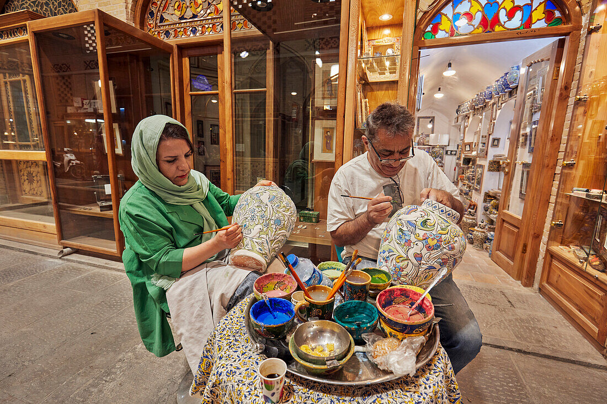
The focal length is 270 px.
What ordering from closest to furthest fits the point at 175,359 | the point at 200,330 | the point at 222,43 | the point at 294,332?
the point at 294,332
the point at 200,330
the point at 175,359
the point at 222,43

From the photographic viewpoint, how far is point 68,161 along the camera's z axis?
140 inches

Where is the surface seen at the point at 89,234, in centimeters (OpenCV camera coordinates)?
(-296, 45, 374)

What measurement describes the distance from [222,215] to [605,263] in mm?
3103

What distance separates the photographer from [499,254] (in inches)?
149

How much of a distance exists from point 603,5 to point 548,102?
2.78 ft

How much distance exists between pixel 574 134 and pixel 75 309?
16.4 ft

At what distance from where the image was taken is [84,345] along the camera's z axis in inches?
81.0

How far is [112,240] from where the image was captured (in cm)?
365

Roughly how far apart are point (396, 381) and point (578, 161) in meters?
3.07

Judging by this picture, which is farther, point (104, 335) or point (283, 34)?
point (283, 34)

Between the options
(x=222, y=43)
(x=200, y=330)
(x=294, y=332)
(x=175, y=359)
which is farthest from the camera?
(x=222, y=43)

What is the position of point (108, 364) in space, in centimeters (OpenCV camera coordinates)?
(-136, 113, 189)

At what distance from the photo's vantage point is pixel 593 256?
236 centimetres

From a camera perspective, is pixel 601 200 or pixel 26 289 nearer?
pixel 601 200

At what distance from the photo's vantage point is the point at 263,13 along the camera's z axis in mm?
2695

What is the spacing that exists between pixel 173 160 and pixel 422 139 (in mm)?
10440

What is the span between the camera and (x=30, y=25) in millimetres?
3135

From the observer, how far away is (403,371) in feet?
2.41

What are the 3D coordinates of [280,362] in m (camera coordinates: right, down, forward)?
(-0.06, 0.45, 0.76)

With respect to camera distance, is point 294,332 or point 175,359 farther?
point 175,359

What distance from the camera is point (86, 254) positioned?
3678 mm

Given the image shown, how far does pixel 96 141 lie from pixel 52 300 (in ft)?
6.26
